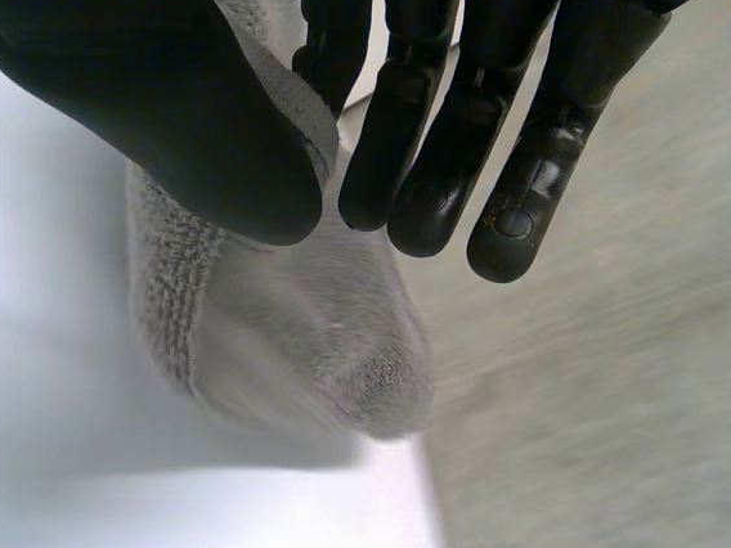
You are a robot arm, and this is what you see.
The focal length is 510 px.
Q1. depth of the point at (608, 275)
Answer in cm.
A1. ~62.4 cm

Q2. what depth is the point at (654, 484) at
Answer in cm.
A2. ~51.5 cm

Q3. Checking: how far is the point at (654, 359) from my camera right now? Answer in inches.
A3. ~22.2 in

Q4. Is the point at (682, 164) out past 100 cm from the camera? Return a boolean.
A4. false

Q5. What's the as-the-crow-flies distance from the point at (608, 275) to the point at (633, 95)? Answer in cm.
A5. ~27.7 cm

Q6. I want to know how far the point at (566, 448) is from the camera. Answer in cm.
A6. ~56.4 cm

